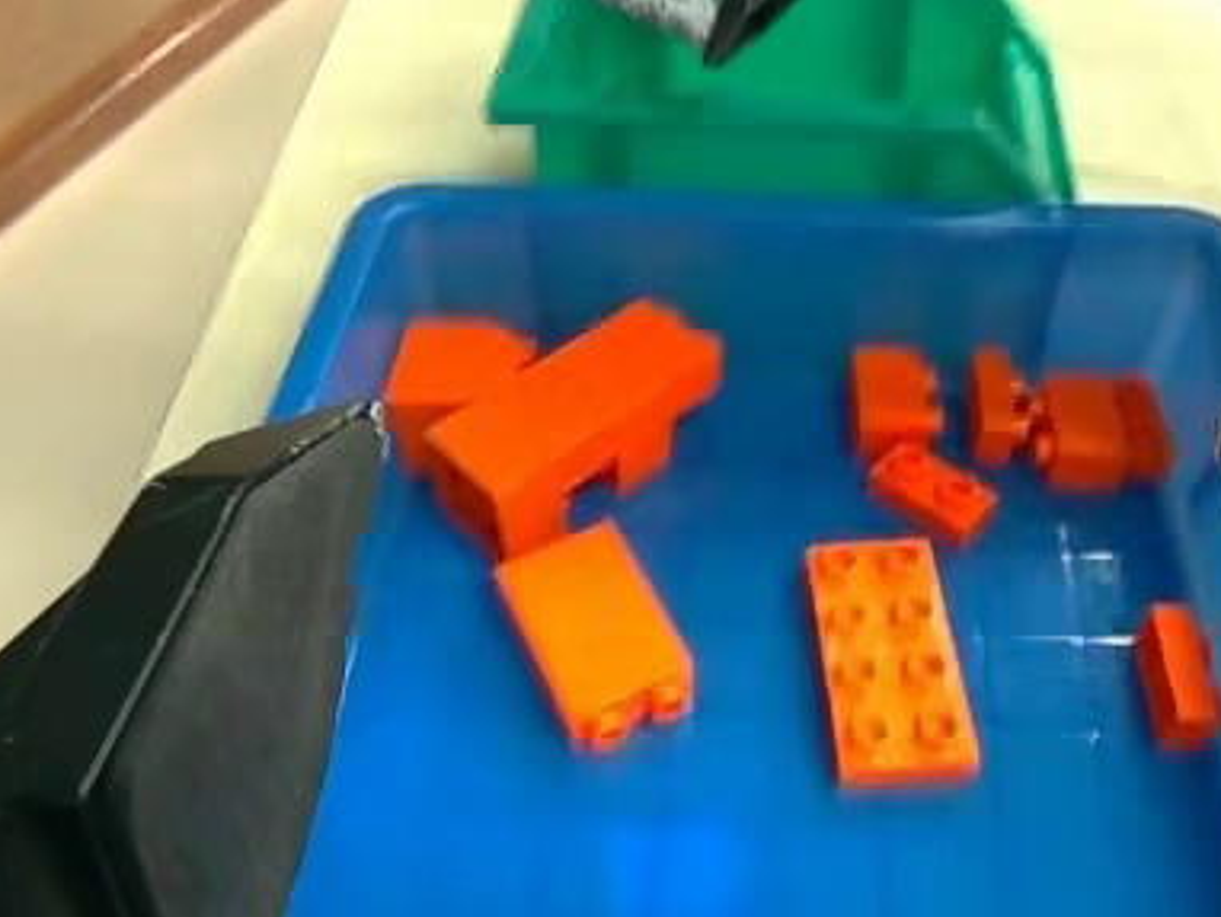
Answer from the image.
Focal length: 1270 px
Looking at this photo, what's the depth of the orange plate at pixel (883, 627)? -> 280 millimetres
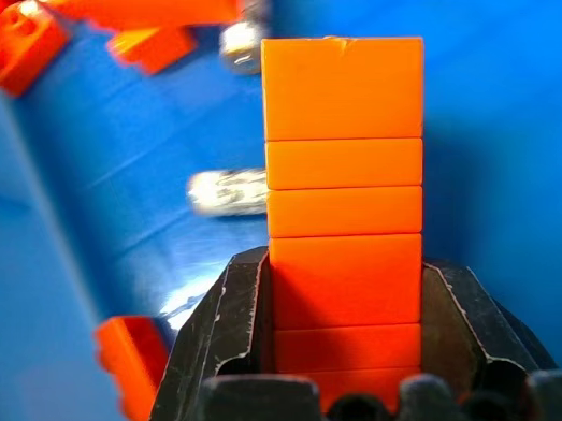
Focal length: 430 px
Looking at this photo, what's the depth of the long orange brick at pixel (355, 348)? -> 92 millimetres
